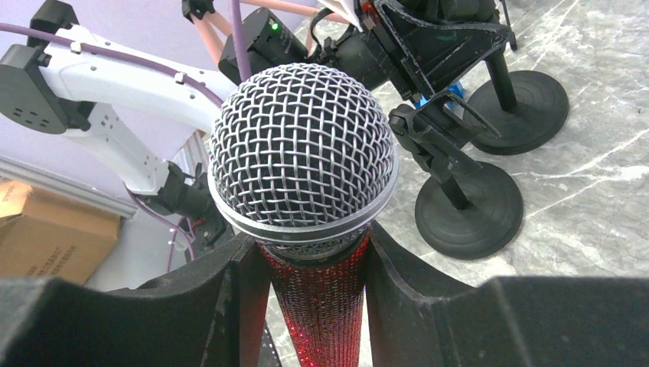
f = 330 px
### Camera-to-point at 246,174 range?
Options: 0.16 metres | 0.32 metres | 0.08 metres
0.08 metres

### From where this photo was taken, how far away is the point at 409,207?
Options: 0.70 metres | 0.42 metres | 0.25 metres
0.42 metres

### what is distance between the point at 380,36 and the point at 241,193
Options: 0.24 metres | 0.11 metres | 0.05 metres
0.24 metres

### In this image, is the point at 8,215 over 0.4 metres away from the camera?
Options: No | Yes
Yes

